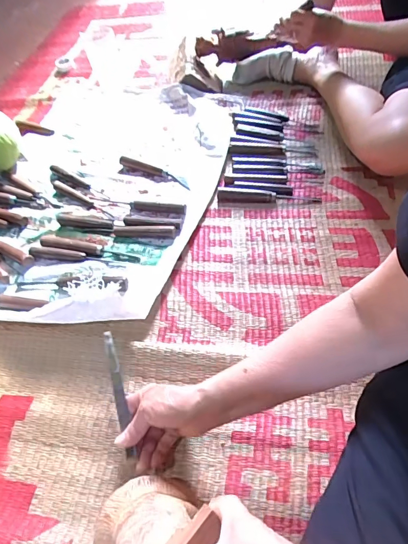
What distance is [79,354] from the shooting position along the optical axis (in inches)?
21.86

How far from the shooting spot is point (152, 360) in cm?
53.8

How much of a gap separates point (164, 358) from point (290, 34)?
2.396 ft

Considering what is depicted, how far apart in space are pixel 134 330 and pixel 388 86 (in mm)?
629

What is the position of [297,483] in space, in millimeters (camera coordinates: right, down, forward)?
(109, 247, 449)

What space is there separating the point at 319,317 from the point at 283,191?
0.38 m

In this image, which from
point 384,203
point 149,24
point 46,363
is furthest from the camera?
point 149,24

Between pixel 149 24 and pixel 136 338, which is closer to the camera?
pixel 136 338

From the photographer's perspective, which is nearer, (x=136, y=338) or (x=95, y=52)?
(x=136, y=338)

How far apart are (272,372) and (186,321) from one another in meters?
0.22

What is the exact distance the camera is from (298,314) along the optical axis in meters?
0.57

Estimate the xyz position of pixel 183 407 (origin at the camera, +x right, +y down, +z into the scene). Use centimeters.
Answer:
(-2.2, 14.7, 41.7)

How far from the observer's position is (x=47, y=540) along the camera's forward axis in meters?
0.43

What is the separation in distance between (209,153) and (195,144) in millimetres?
41

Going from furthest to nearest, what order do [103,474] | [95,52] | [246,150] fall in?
[95,52]
[246,150]
[103,474]

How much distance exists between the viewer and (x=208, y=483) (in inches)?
18.03

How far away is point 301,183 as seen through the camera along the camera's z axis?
71.8cm

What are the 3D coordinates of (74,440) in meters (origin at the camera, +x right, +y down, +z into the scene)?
(-0.166, 0.217, 0.494)

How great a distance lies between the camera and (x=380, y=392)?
35.7 centimetres

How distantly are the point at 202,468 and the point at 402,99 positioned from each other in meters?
0.64

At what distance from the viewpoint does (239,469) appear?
0.46m

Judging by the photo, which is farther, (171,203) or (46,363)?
(171,203)

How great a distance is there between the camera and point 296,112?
842 mm
